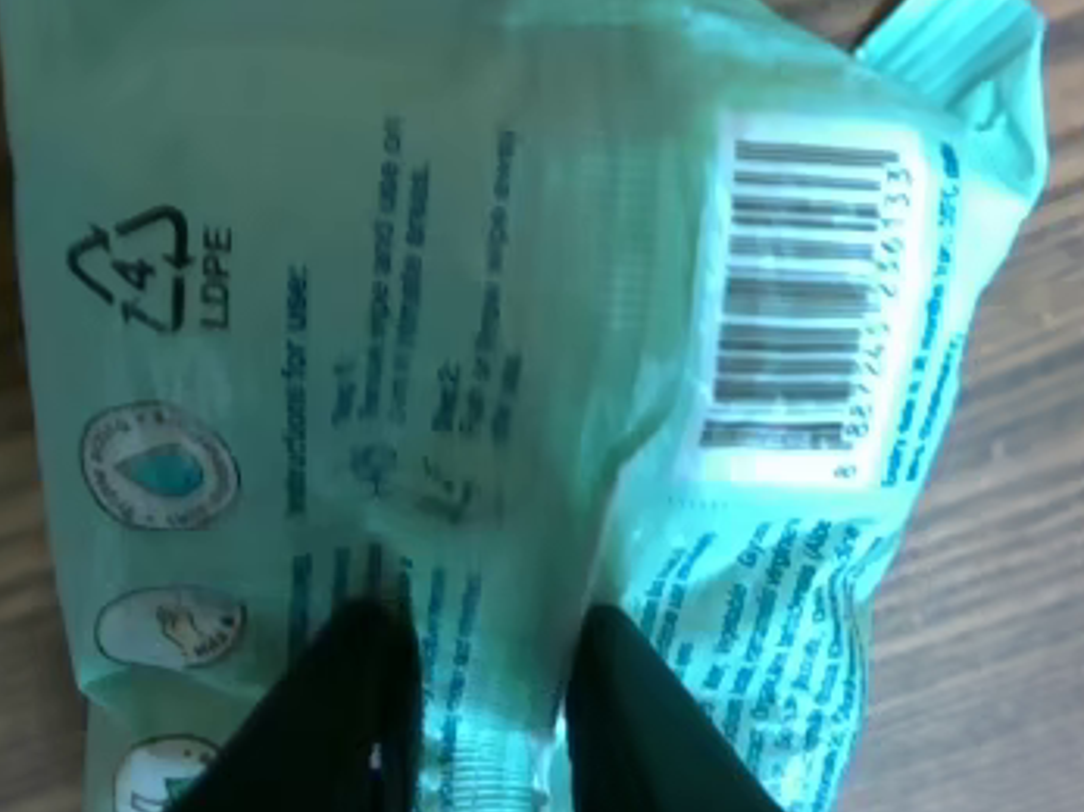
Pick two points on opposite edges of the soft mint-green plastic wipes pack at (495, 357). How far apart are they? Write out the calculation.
True size ≈ 7.4 cm
Opposite edges: (29, 353), (956, 361)
Size in pixels = √((956 - 29)² + (361 - 353)²) = 927 px
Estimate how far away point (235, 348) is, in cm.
7.7
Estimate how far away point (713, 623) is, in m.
0.092
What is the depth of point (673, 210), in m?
0.074
